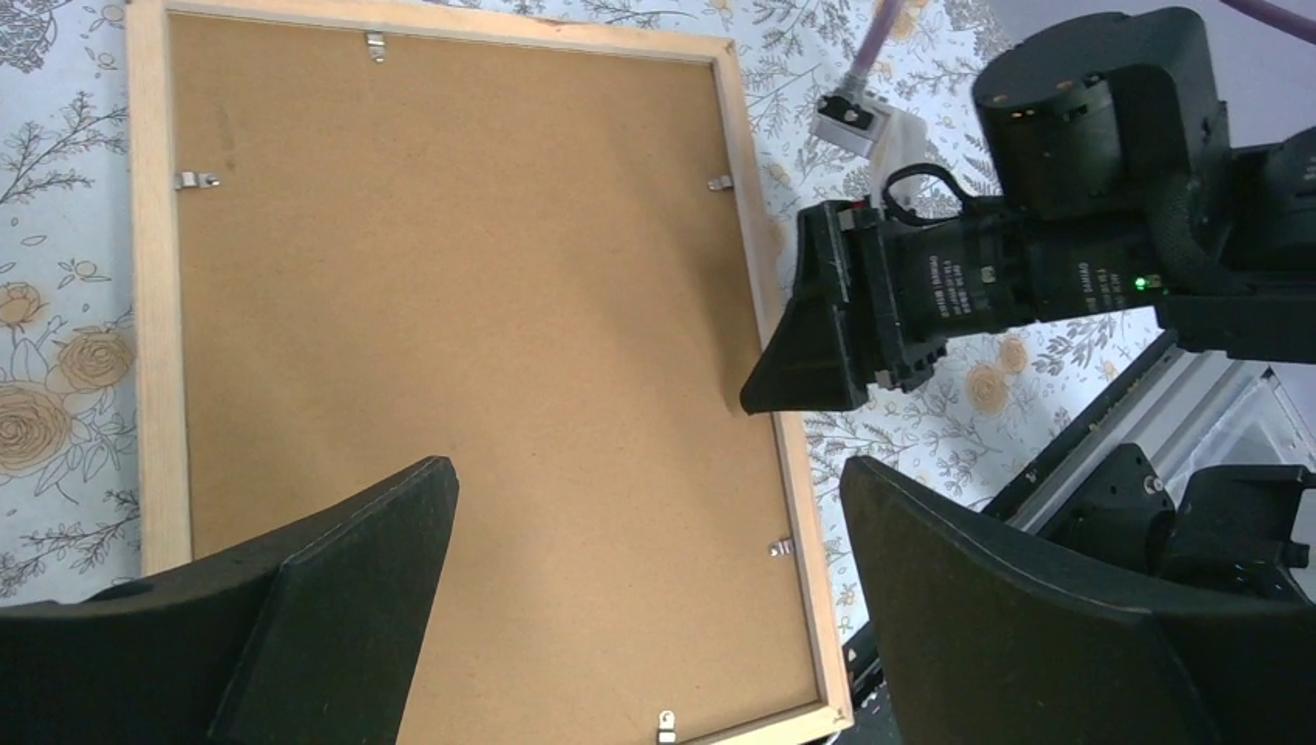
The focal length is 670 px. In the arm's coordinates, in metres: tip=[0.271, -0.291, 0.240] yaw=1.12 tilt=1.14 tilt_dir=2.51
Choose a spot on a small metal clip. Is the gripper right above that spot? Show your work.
Small metal clip: at (371, 34)
Spot straight below the gripper: (503, 505)
Gap right in the image ≈ -0.091 m
Gap up in the image ≈ 0.261 m
Image right, in the arm's axes = (cos(yaw), sin(yaw)) = (cos(1.12), sin(1.12)) = (0.436, 0.900)
Image up, in the arm's axes = (-sin(yaw), cos(yaw)) = (-0.900, 0.436)
Move = gap right · image right + gap up · image up = -0.091 · (0.436, 0.900) + 0.261 · (-0.900, 0.436) = (-0.275, 0.032) m
New position = tip + move = (0.271, -0.291) + (-0.275, 0.032) = (-0.004, -0.259) m
Length of the move = √((-0.275)² + 0.032²) = 0.277 m
Lined up (within 0.02 m)? 0.277 ≥ 0.02, so no
